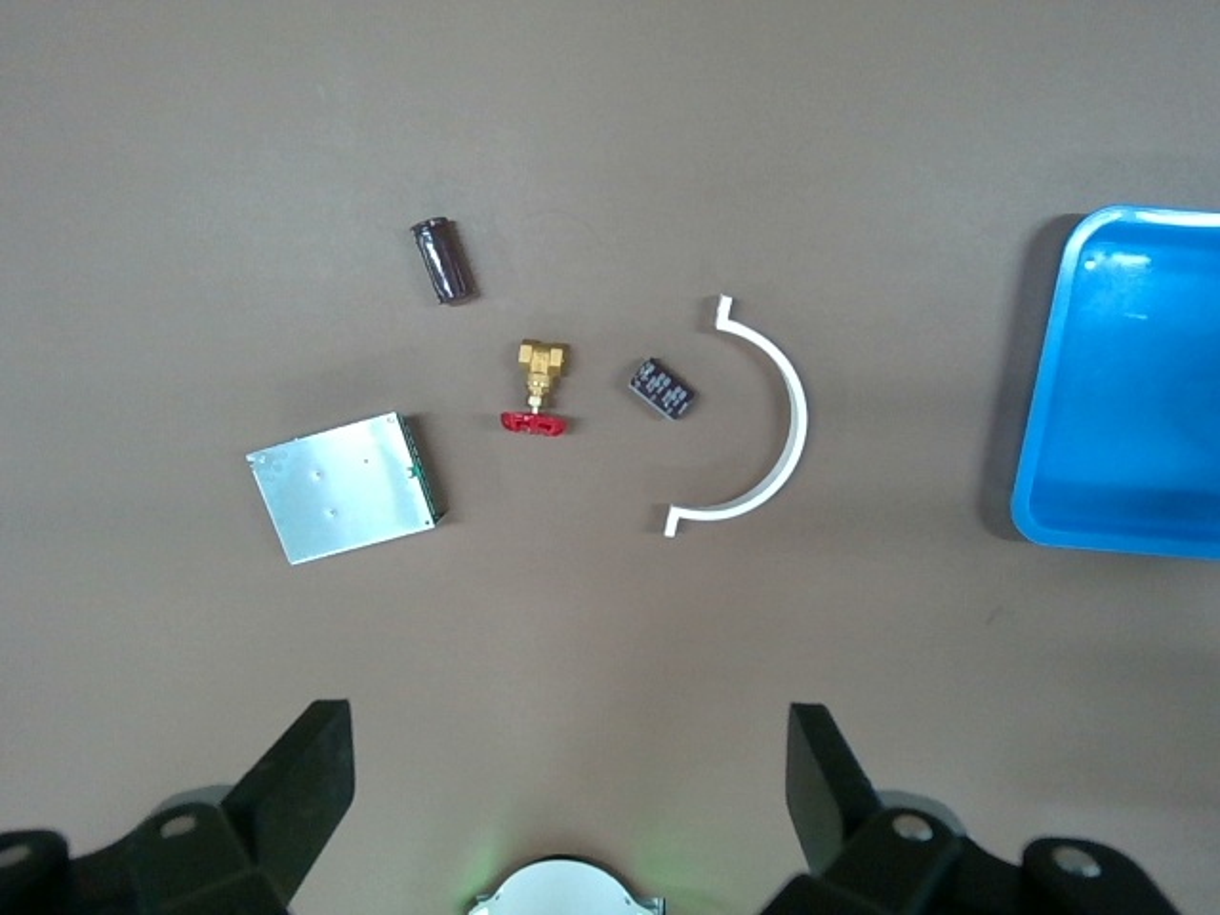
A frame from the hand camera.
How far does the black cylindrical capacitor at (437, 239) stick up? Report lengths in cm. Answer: I'd say 2.3 centimetres.
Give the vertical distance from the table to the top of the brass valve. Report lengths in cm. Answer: Its top is 2.6 centimetres up.
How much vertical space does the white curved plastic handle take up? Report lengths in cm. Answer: It stands 2.7 centimetres high.
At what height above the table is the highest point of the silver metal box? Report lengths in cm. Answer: It reaches 3.7 centimetres.
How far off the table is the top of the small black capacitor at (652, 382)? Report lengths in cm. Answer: It reaches 2.4 centimetres.
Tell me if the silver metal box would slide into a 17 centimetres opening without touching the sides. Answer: yes
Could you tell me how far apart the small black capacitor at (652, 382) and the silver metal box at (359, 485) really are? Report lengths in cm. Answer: I get 24.8 centimetres.
